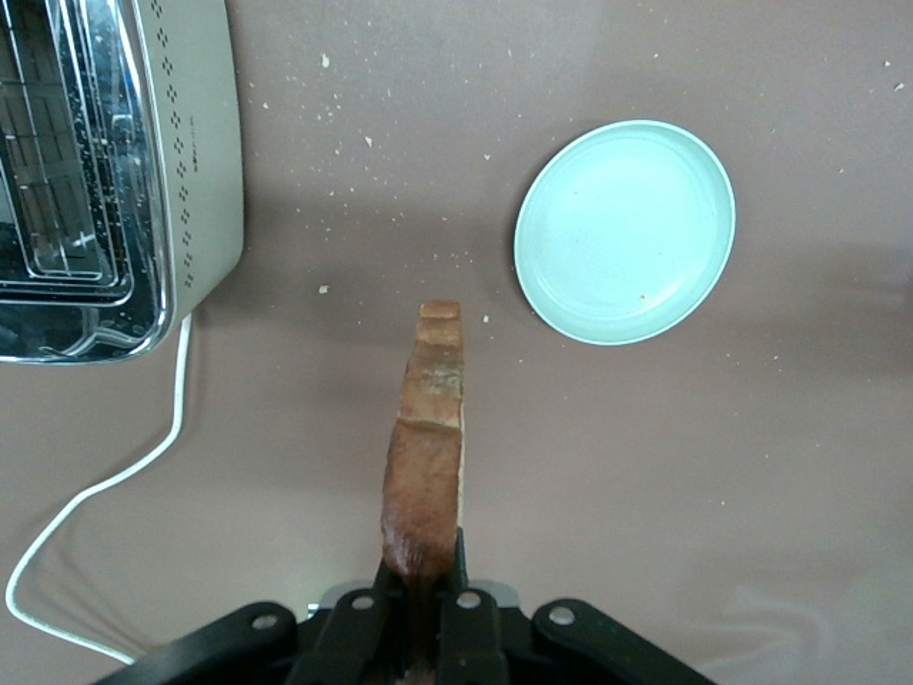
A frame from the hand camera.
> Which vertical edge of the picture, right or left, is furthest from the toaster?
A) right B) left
A) right
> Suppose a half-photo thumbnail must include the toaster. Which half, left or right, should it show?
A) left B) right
A) left
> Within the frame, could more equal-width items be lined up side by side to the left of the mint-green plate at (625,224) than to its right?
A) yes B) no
A) yes
